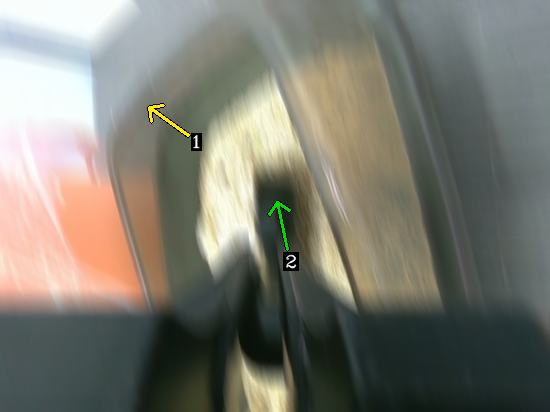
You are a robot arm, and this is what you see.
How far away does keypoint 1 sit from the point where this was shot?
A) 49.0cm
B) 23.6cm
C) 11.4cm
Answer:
B
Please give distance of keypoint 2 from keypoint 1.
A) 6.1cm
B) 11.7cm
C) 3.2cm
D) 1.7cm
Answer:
B
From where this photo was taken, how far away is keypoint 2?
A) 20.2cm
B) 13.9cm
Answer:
A
